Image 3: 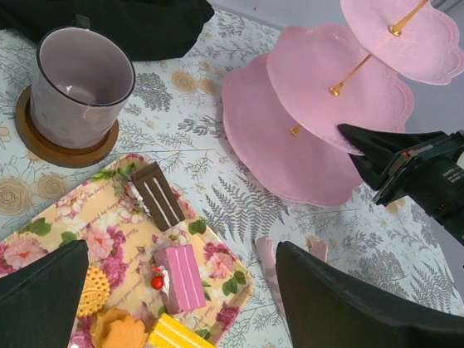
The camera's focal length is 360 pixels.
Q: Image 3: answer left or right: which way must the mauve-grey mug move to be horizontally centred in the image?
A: Right.
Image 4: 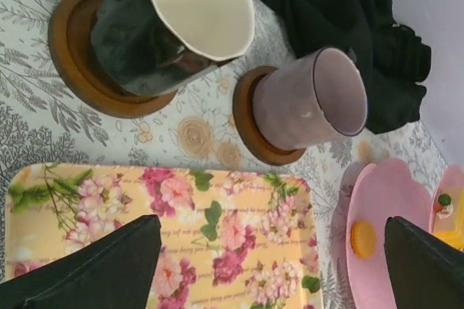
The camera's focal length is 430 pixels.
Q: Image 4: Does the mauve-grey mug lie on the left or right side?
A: Right.
